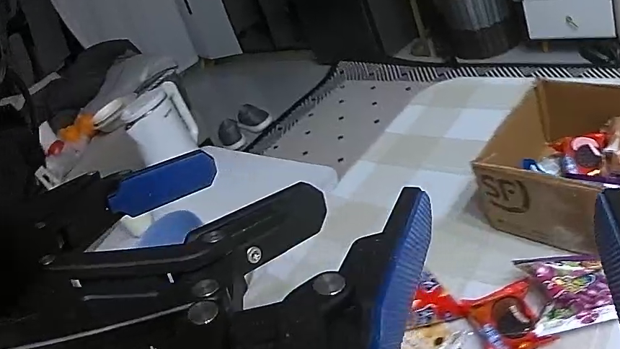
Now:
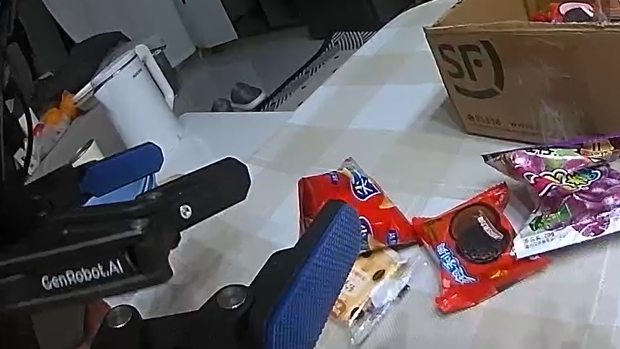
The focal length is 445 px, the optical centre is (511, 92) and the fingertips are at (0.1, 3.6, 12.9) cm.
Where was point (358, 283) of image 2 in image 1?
[423, 345]
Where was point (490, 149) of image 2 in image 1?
[516, 251]
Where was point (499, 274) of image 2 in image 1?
[525, 345]
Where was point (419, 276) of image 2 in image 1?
[467, 342]
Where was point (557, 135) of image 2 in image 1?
[565, 245]
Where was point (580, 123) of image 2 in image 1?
[583, 240]
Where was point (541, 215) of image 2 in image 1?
[554, 309]
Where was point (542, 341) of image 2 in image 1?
out of view
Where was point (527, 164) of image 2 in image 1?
[545, 272]
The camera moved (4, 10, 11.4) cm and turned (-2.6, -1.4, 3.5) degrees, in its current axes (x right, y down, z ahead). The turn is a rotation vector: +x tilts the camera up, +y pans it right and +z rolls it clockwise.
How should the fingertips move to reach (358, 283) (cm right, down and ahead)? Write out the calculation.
In image 1: (423, 345)
Lens distortion: large, but it has little effect on this depth
Without the rotation = (423, 345) rotated by (2.6, 1.4, -3.5) degrees = (451, 322)
Shift in x = 451 - 358 = 93 px
Pixels from centre = 451 - 511 = -60 px
Depth = (focal length * move right - pixels from centre * move ahead) / shift = (445 * 4 - (-60) * 11.4) / 93 = (1780 - (-684)) / 93 = 2464 / 93 = 26.5 cm
Right of the camera ~ -10.2 cm
Down from the camera ~ 12.7 cm
From the fingertips = (right, down, depth) - fingertips = (-10.2, 12.7, 26.5) - (0.1, 3.6, 12.9) = (-10.3, 9.1, 13.6) cm
Between the fingers? no
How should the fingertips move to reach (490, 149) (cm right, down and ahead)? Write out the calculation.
In image 1: (516, 251)
Lens distortion: too large to triangulate
Estimated depth ~ 35.3 cm
Right of the camera = (x - centre x) * depth / focal length = (490 - 511) * 35.3 / 445 = -1.7 cm
Down from the camera = (y - centre y) * depth / focal length = (149 - 92) * 35.3 / 445 = 4.5 cm
From the fingertips = (right, down, depth) - fingertips = (-1.7, 4.5, 35.3) - (0.1, 3.6, 12.9) = (-1.8, 0.9, 22.4) cm
Between the fingers? no
